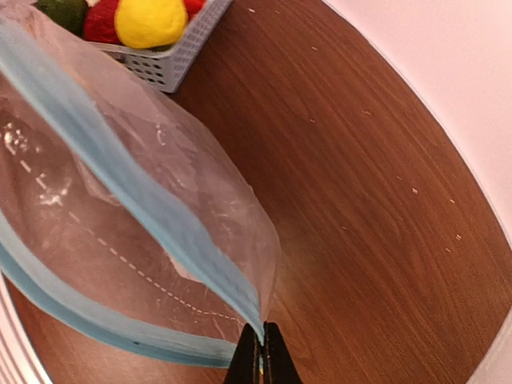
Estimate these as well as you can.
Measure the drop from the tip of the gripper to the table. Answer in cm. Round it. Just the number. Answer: 19
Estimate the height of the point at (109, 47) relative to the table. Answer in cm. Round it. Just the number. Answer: 8
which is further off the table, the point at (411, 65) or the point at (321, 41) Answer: point at (411, 65)
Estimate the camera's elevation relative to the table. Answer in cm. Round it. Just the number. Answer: 29
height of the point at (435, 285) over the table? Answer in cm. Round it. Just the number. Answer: 0
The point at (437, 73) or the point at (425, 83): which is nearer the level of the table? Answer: point at (425, 83)
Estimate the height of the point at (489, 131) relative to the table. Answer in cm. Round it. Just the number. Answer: 7
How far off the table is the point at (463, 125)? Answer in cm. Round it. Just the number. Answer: 3
